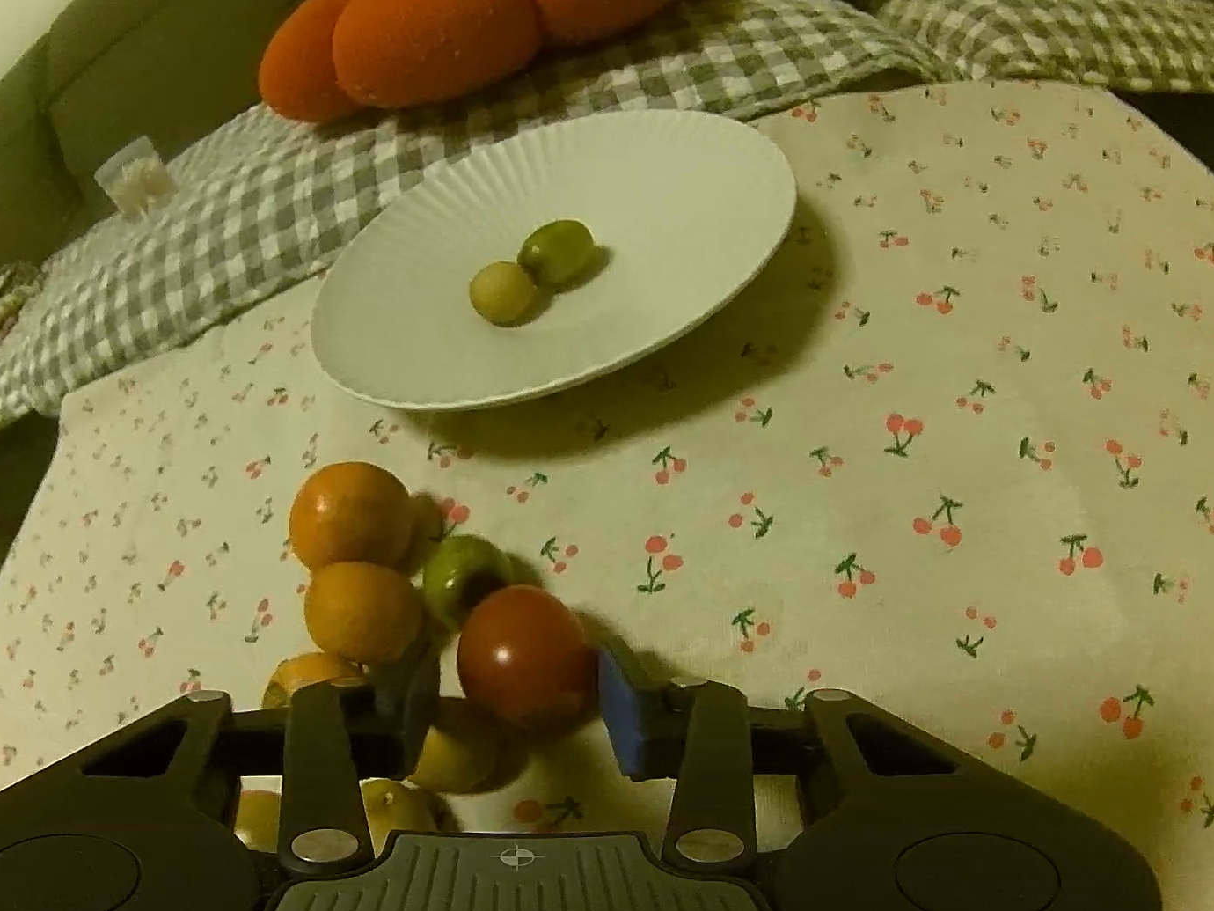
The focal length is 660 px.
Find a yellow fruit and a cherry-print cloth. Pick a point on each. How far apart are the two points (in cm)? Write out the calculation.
Yellow fruit: at (364, 612), depth ~ 17.8 cm
Cherry-print cloth: at (925, 477), depth ~ 16.0 cm
Difference in the image plane ~ 16.2 cm
Depth difference = 17.8 - 16.0 = 1.8 cm
Distance = sqrt(difference in the image plane**2 + depth difference**2) = sqrt(16.2**2 + 1.8**2) = 16.3 cm
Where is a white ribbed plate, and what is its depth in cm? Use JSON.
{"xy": [691, 199], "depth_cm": 25.6}
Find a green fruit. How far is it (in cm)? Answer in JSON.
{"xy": [559, 251], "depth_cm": 26.2}
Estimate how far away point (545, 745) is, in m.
0.162
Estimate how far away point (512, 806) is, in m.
0.155
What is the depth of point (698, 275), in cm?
22.2
